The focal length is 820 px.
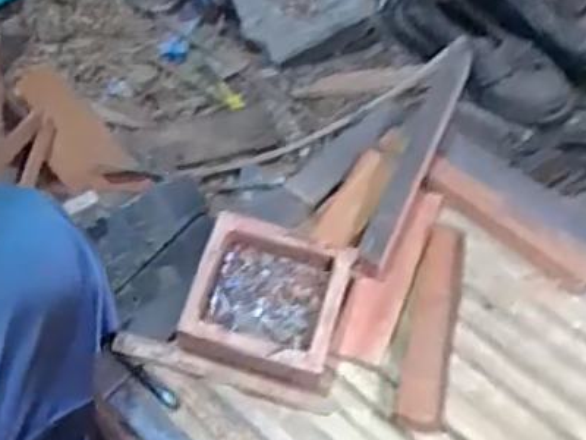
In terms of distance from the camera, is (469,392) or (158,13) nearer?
(469,392)

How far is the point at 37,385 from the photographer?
45.0cm

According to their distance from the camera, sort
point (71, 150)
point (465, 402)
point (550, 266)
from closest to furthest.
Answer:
1. point (465, 402)
2. point (550, 266)
3. point (71, 150)

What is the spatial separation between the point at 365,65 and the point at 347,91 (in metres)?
0.068

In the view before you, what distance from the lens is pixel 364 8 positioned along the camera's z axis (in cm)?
113.0

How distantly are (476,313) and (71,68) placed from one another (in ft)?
2.420

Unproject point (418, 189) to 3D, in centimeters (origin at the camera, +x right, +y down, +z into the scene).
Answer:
(9.1, -2.2, 62.2)

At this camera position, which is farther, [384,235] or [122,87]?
[122,87]

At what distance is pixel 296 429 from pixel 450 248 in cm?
16.6

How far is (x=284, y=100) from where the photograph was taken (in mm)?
1107

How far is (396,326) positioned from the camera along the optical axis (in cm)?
57.3

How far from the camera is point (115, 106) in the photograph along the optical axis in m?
1.068

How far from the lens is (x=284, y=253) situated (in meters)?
0.567

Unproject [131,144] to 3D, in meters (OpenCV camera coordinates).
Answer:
(-0.203, -0.095, 1.011)

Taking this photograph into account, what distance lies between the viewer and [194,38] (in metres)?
1.153

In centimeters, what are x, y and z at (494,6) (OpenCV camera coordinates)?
(27.4, -29.4, 117.0)

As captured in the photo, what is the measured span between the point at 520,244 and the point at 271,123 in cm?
53.4

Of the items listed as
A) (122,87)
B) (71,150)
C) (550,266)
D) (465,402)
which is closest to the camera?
(465,402)

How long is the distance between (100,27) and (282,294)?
723mm

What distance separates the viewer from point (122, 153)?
39.30 inches

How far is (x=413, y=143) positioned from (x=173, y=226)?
34.4cm

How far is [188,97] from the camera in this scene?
1.107 m
